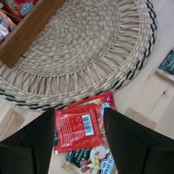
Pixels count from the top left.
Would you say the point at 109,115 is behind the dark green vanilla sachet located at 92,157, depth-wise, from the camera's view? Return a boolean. false
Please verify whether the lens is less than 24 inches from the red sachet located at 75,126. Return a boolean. true
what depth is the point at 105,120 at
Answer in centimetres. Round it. about 10 centimetres
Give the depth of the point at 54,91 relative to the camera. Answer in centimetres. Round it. about 27 centimetres
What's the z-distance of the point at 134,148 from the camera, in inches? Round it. about 3 inches
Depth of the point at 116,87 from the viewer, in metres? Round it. about 0.27 metres
